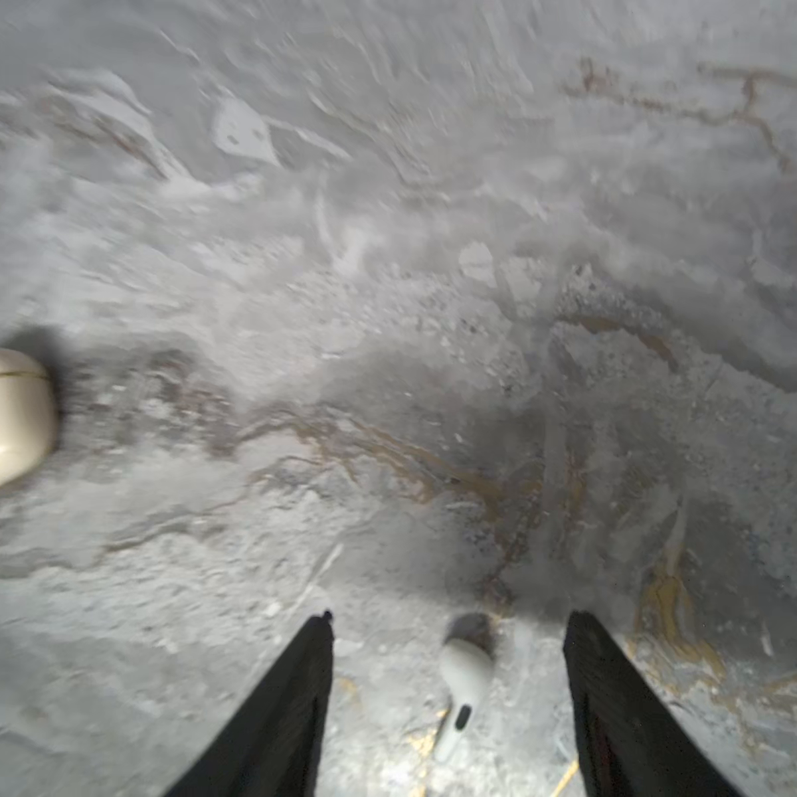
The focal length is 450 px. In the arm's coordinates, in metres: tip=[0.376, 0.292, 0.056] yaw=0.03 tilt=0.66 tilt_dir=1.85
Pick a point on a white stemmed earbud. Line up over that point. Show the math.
White stemmed earbud: pixel (466, 665)
Where the gripper would land: (472, 585)
Error right in the picture: about -0.002 m
Error up in the picture: about -0.021 m
Picture right, in the arm's axes = (cos(yaw), sin(yaw)) = (cos(0.03), sin(0.03)) = (1.000, 0.030)
Picture up, in the arm's axes = (-sin(yaw), cos(yaw)) = (-0.030, 1.000)
Move = error right * picture right + error up * picture up = -0.002 * (1.000, 0.030) + (-0.021) * (-0.030, 1.000) = (-0.001, -0.021) m
Target = tip + move = (0.376, 0.292) + (-0.001, -0.021) = (0.375, 0.271) m
Length of the move = sqrt((-0.001)^2 + (-0.021)^2) = 0.021 m
Lined up to begin with (within 0.02 m)? 0.021 >= 0.02, so no
